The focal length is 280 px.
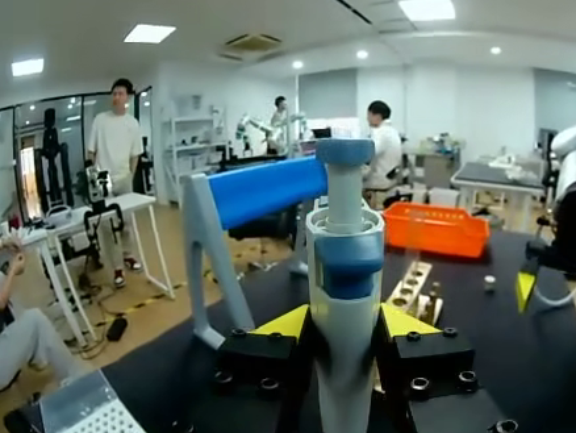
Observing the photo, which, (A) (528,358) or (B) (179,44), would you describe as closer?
(A) (528,358)

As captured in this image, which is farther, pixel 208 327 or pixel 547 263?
pixel 208 327

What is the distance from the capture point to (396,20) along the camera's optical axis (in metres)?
2.842

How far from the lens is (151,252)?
277.9 centimetres

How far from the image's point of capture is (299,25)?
10.677ft

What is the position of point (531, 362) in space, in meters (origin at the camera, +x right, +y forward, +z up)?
(0.341, 0.250, -0.229)

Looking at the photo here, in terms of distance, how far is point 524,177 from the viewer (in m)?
1.451

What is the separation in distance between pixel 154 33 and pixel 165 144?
207.8 centimetres

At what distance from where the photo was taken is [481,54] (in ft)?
10.814

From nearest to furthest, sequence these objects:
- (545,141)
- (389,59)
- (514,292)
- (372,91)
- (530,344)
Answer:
(530,344) → (514,292) → (545,141) → (389,59) → (372,91)

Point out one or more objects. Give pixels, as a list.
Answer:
- pipette (347,294)

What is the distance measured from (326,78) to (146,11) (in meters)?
4.522

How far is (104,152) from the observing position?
1.791 metres

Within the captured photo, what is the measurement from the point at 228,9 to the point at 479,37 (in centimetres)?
340.3

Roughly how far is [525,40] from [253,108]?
526.9 cm

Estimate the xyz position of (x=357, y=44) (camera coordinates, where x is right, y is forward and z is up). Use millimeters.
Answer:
(987, 3734, 2742)

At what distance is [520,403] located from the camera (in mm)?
199

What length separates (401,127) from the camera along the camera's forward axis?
5131 millimetres
